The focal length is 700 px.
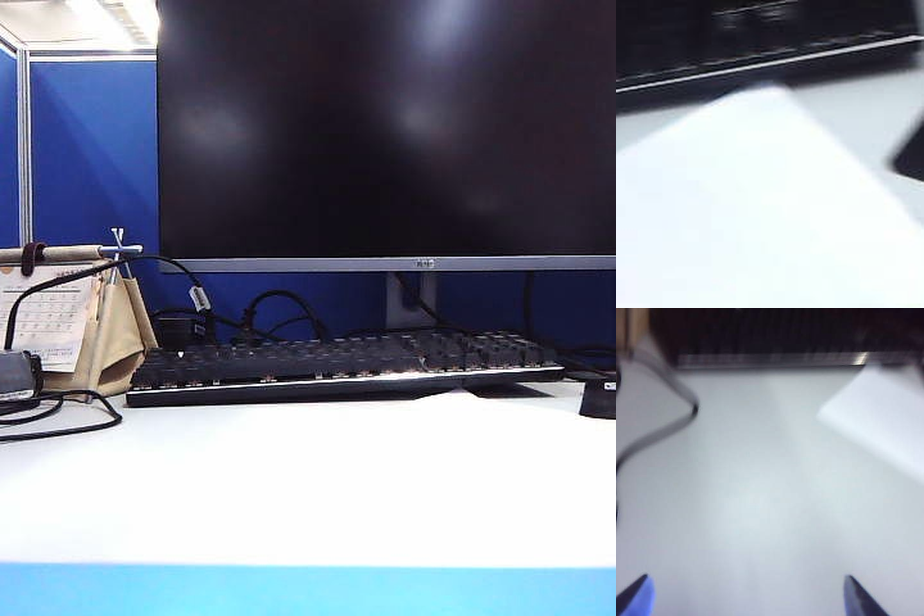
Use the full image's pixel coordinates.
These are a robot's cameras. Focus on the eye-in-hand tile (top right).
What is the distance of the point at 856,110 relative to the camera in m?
0.428

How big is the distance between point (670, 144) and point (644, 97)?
0.154 feet

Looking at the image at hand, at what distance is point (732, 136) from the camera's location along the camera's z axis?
435 millimetres

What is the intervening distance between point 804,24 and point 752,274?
17.6cm

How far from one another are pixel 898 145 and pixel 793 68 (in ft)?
0.303

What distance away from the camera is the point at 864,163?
15.30 inches

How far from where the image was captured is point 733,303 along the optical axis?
33.6cm

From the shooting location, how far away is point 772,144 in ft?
1.378

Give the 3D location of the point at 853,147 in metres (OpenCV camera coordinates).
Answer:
(0.048, -0.004, 0.401)

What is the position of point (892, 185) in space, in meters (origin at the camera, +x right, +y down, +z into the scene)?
(0.065, 0.017, 0.371)

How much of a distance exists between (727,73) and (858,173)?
0.376 ft

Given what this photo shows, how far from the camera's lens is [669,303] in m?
0.345

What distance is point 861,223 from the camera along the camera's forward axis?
0.355 meters

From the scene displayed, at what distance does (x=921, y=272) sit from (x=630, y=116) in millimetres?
234

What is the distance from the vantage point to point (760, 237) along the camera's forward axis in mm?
365

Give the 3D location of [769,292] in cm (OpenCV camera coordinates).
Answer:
(0.0, 6.3, 33.7)

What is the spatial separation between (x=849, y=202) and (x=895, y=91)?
99 mm

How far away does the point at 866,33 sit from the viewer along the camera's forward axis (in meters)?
0.429
